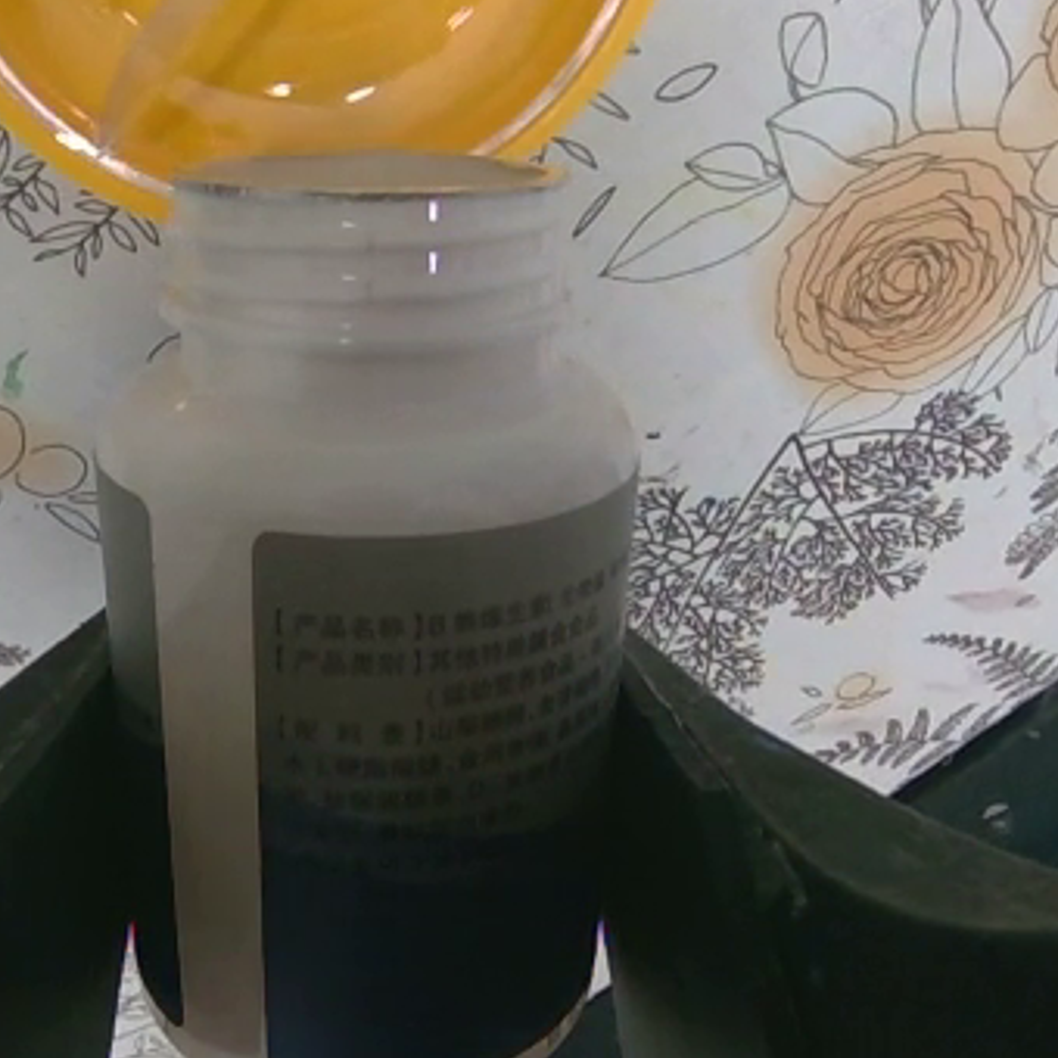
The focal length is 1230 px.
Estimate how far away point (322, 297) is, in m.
0.09
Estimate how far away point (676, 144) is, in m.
0.15
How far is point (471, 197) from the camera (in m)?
0.09
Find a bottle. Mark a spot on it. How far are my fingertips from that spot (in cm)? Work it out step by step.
Where the fingertips would meet: pixel (368, 638), depth ≈ 14.9 cm
Bottle: pixel (365, 480), depth ≈ 9.3 cm
Forward = object depth - fingertip depth = 9.3 - 14.9 = -5.6 cm
Right of the fingertips ≈ 0.0 cm
Down from the fingertips ≈ -1.9 cm
Straight-line distance = √(forward² + right² + down²) = √((-5.6)² + 0.0² + (-1.9)²) = 5.9 cm
